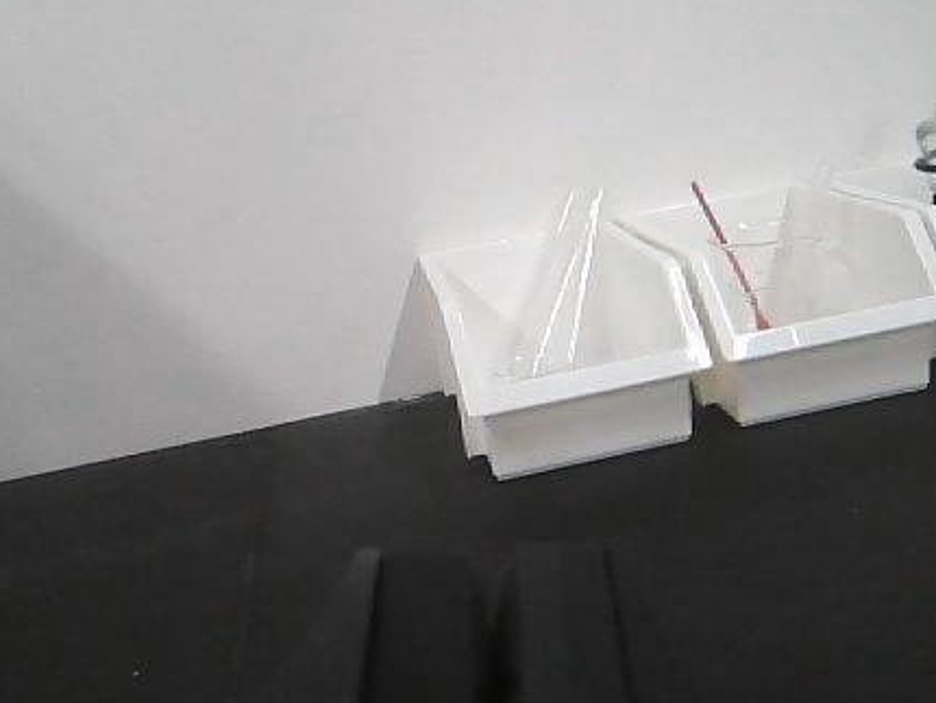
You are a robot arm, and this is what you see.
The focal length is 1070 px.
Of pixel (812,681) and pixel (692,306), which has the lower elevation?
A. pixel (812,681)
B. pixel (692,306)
A.
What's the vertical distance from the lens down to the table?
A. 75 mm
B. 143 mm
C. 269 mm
C.
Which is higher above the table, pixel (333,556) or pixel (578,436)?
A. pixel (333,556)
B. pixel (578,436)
B.
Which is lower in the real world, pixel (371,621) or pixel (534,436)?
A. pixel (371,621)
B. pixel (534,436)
B.
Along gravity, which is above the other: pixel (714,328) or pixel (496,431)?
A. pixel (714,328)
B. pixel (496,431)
A.
